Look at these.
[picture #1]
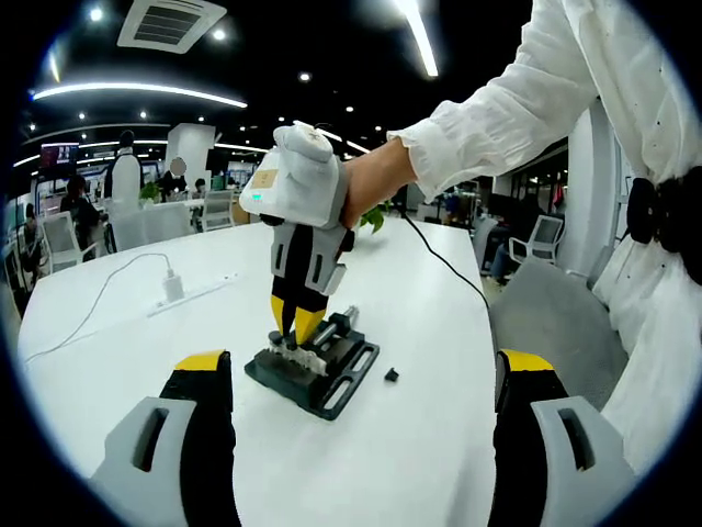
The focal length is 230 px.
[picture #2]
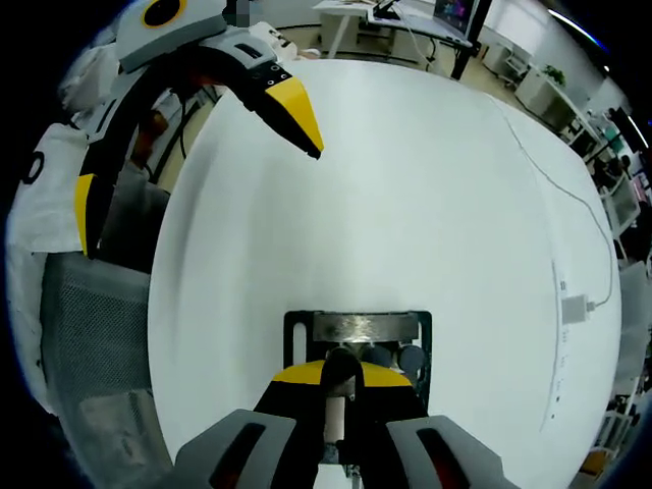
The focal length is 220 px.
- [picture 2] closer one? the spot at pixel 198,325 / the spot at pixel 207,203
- the spot at pixel 198,325
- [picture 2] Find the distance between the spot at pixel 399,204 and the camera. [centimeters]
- 22.2 centimetres
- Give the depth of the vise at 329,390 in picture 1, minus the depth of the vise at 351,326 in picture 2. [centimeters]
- 9.3 centimetres
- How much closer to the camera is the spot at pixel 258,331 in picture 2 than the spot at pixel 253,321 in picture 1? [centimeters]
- 18.1 centimetres
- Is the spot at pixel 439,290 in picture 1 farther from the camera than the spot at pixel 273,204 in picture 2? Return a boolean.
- true
